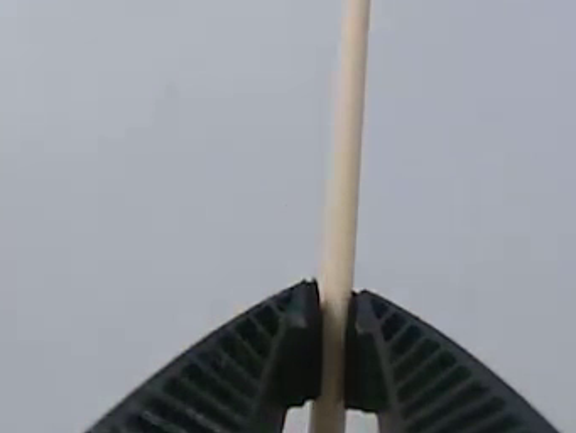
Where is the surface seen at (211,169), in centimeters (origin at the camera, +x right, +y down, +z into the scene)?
(-4.4, -2.7, 45.0)

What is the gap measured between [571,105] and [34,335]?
1.163 ft

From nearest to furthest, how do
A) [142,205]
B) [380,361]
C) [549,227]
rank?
[380,361] → [549,227] → [142,205]

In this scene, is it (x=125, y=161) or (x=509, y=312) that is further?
(x=125, y=161)

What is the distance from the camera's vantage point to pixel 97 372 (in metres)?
0.490

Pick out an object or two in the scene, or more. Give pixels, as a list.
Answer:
- upright chopstick (343, 85)

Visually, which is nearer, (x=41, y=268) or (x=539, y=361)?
(x=539, y=361)

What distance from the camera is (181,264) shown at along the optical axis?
0.461 meters

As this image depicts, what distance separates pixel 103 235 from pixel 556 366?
0.275 meters

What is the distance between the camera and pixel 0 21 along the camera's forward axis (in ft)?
1.684

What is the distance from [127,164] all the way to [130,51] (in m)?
0.069

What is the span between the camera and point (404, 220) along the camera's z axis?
40.1 centimetres

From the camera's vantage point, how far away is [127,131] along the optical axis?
18.65 inches

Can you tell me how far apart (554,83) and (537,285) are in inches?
3.98

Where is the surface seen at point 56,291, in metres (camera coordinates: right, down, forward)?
(-0.141, 0.045, 0.500)

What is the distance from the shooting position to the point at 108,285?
0.484m

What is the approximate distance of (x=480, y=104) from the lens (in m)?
0.380

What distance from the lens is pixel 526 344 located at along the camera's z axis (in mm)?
378
